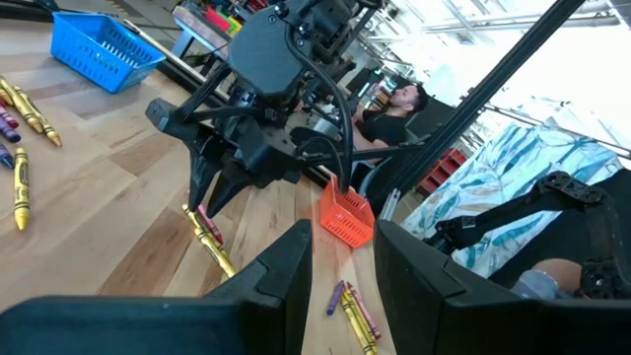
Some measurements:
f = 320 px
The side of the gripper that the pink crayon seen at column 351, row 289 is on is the right.
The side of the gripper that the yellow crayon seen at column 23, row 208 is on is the left.
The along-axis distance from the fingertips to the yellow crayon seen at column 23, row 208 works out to 12.5 centimetres.
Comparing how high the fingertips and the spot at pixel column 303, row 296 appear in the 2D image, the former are higher.
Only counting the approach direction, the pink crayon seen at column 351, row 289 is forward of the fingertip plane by 30.0 centimetres.
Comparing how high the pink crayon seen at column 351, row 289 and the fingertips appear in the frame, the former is lower.
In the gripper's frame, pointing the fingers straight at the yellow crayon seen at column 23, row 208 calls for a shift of 23.9 centimetres left and 4.9 centimetres down.
